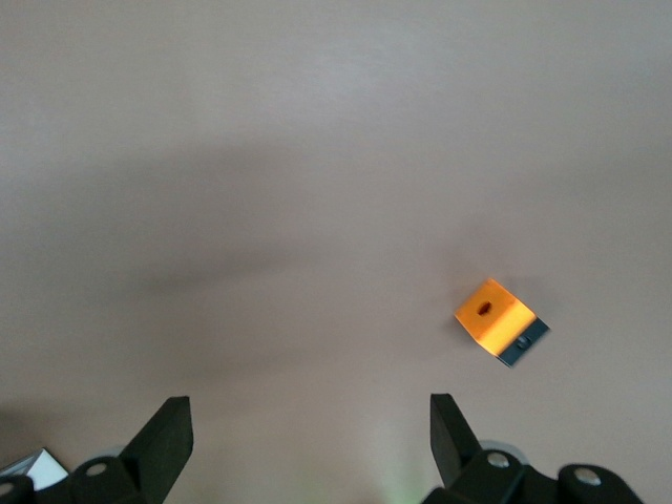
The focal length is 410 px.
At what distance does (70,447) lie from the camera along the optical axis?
55.9 cm

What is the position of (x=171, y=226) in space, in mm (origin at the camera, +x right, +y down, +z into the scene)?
(-195, -32, 474)

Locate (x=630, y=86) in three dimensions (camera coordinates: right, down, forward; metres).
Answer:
(0.351, -0.201, 0.484)

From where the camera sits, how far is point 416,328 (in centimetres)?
56.3

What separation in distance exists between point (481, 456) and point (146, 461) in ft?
0.302

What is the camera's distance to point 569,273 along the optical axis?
0.563 meters

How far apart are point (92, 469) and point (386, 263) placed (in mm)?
442

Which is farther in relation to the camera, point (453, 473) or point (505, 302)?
point (505, 302)

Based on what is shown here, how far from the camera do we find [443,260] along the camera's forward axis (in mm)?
532

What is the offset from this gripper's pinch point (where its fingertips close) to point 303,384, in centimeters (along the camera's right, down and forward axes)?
(-3.8, 12.5, 40.7)

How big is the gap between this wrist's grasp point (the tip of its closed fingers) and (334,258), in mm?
353

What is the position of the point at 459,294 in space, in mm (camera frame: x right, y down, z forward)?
(164, 56, 553)

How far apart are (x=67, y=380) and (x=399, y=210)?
0.481m

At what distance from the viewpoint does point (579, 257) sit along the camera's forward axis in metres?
0.556

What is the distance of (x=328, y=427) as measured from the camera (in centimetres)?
60.3

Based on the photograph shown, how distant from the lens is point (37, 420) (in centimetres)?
53.8

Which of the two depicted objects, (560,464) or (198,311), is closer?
(198,311)

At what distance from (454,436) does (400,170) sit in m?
0.399

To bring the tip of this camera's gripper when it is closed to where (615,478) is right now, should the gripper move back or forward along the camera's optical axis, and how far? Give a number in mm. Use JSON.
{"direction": "back", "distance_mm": 68}

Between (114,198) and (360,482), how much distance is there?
21.77 inches

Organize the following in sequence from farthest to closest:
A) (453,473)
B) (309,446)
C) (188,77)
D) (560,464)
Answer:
(560,464), (309,446), (188,77), (453,473)

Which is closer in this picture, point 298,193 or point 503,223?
point 298,193

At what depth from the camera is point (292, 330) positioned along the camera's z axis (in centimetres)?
53.9

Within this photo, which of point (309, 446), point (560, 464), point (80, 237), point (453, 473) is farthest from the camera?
point (560, 464)

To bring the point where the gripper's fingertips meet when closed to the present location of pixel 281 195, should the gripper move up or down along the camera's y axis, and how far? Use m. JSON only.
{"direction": "up", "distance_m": 0.128}

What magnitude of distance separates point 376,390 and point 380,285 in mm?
168

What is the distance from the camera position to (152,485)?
11.9 cm
